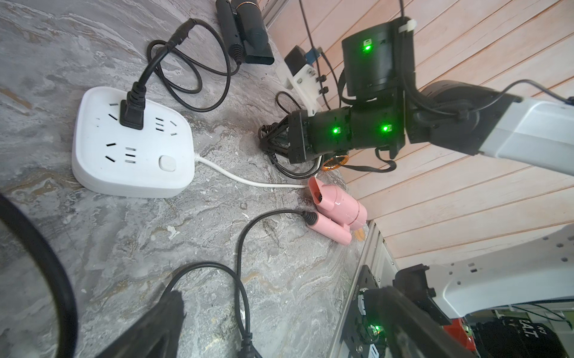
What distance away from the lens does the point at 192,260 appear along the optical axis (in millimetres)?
215

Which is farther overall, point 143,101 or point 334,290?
point 334,290

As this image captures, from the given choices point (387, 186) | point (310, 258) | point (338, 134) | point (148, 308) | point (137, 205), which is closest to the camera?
point (148, 308)

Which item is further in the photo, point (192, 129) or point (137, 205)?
point (192, 129)

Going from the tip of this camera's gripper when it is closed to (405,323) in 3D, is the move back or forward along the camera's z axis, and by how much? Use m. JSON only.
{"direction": "back", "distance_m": 0.020}

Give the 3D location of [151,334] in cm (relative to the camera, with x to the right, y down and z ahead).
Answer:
(-4.7, 5.1, 7.2)

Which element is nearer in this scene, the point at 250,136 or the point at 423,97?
the point at 423,97

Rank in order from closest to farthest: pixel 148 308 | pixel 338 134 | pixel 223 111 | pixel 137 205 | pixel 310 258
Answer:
pixel 148 308
pixel 137 205
pixel 338 134
pixel 223 111
pixel 310 258

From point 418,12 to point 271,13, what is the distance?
1.358ft

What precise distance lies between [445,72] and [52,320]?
2.462 ft

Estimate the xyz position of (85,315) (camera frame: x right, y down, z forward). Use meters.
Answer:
(-0.144, 0.091, 0.148)

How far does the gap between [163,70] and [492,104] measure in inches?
15.04

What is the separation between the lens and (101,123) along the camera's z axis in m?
0.18

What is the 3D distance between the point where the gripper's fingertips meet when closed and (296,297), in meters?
0.23

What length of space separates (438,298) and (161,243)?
41.4cm

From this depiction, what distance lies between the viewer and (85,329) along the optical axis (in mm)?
145

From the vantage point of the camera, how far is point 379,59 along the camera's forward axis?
20.9 cm

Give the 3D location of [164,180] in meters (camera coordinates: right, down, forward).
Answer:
(-0.115, -0.003, 0.196)

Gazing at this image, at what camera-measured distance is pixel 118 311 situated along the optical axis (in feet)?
0.53

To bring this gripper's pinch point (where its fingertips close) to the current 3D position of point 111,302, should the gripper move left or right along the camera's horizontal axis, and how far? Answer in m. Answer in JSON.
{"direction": "left", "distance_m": 0.136}

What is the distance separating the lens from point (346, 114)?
0.844ft

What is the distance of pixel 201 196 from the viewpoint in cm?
25.1

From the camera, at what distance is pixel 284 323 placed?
26.8cm

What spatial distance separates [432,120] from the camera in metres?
0.21

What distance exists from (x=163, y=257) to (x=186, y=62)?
0.901 feet

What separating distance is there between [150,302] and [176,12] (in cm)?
41.5

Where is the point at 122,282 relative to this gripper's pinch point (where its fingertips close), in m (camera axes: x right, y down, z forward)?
(-0.134, 0.028, 0.073)
